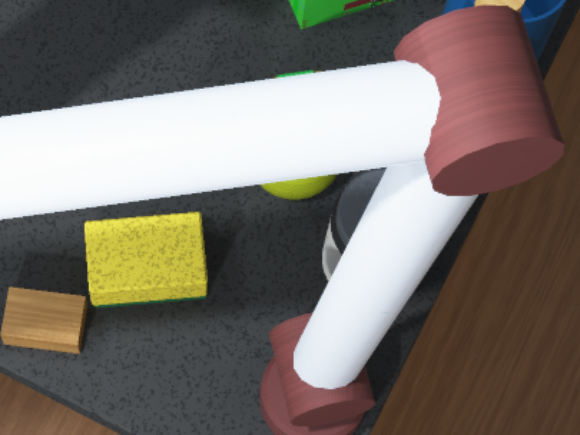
Prompt: Determine the additional camera distance of the sponge @ (146, 259) over pixel (361, 99). Use a full sentence.
Response: From the viewpoint, the sponge @ (146, 259) is farther than pixel (361, 99) by approximately 50 centimetres.

Prompt: Determine the additional camera distance of pixel (520, 371) over pixel (143, 308). Use a full sentence.
Response: From the viewpoint, pixel (520, 371) is farther than pixel (143, 308) by approximately 86 centimetres.

Prompt: Determine the additional camera distance of pixel (358, 25) over pixel (310, 399). Use a full sentence.
Response: From the viewpoint, pixel (358, 25) is farther than pixel (310, 399) by approximately 24 centimetres.

Prompt: Determine the additional camera distance of pixel (547, 20) over pixel (438, 203). Use a full sentence.
Response: From the viewpoint, pixel (547, 20) is farther than pixel (438, 203) by approximately 45 centimetres.

